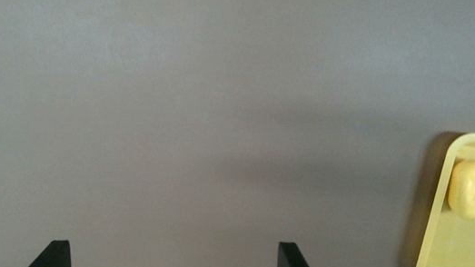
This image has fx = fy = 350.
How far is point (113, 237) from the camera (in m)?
0.607
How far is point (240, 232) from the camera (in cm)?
59.1
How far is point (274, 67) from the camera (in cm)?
54.4
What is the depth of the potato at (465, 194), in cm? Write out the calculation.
Physical size ~ 8.8 cm
Opposite edges: (465, 160), (465, 217)
Size in pixels = 217 - 160 = 57 px
Depth = focal length * physical size / size in pixels = 350 * 8.8 / 57 = 54.0 cm
